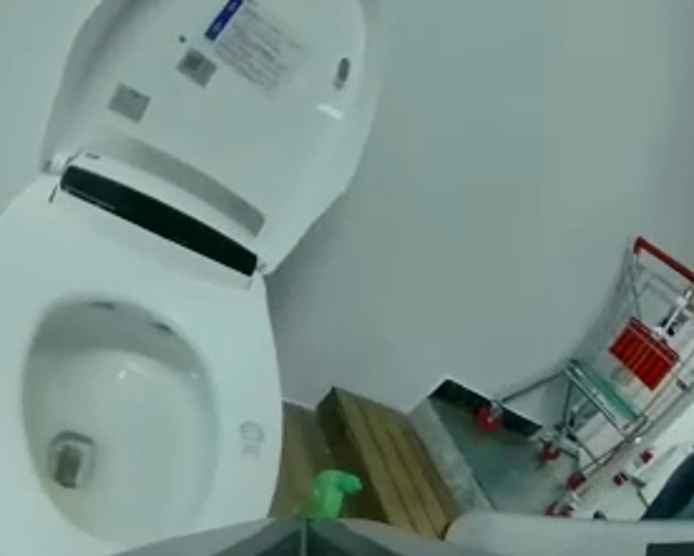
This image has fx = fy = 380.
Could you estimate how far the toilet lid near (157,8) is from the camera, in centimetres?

43.5 centimeters.

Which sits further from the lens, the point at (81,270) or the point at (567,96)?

The point at (567,96).

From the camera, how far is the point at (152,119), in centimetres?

48.2 centimeters.

